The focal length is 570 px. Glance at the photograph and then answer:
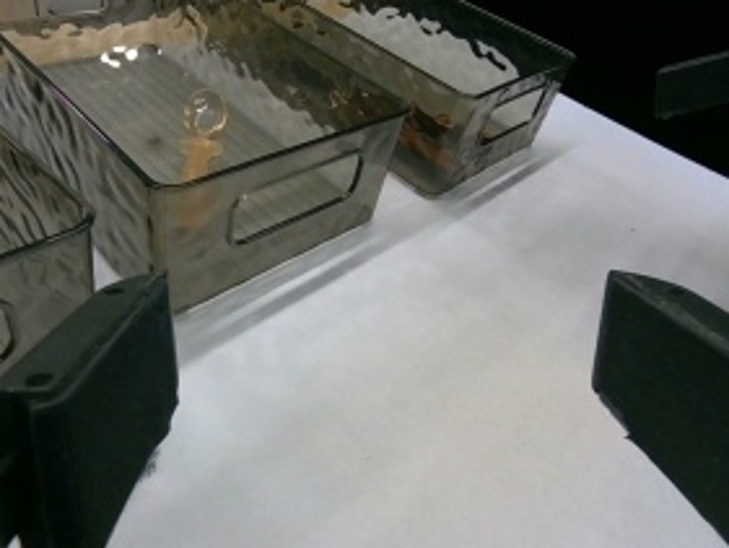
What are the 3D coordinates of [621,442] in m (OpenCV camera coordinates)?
(0.119, 0.079, 0.268)

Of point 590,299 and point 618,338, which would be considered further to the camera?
point 590,299

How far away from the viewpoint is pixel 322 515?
0.210 meters

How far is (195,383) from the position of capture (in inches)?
9.35

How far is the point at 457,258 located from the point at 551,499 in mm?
147

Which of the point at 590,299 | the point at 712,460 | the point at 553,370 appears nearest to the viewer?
the point at 712,460

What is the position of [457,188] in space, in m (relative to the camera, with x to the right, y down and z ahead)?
(0.065, -0.060, 0.397)

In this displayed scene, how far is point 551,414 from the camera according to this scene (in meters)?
0.271

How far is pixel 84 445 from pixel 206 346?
18.9 cm

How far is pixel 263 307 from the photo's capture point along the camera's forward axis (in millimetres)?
276

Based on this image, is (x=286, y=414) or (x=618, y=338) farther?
(x=286, y=414)

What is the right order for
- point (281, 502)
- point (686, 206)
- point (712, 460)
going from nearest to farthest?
point (712, 460)
point (281, 502)
point (686, 206)

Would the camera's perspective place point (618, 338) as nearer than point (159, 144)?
Yes

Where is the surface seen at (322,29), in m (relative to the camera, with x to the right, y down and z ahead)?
(-0.028, -0.164, 0.373)

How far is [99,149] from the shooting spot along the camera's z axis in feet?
0.738

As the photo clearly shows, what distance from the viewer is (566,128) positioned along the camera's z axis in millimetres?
509

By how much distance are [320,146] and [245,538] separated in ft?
0.534

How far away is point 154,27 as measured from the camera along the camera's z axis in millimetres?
430

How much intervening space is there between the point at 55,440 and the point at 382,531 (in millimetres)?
172

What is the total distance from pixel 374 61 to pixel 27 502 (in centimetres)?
33.6

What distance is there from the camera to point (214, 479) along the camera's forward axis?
210mm

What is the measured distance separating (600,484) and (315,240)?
0.590 ft

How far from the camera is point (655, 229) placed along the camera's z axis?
0.417m
